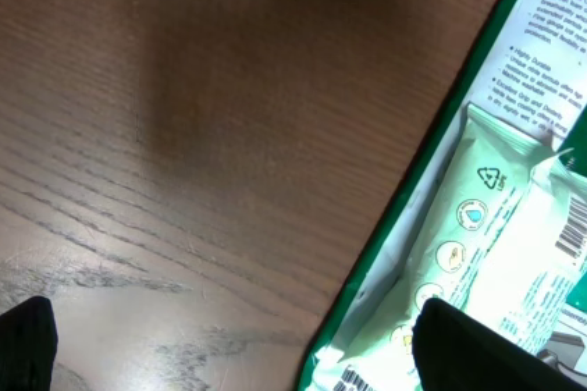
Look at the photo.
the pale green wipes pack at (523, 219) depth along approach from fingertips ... 84 mm
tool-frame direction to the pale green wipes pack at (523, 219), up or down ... down
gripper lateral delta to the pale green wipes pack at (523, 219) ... 120 mm to the right
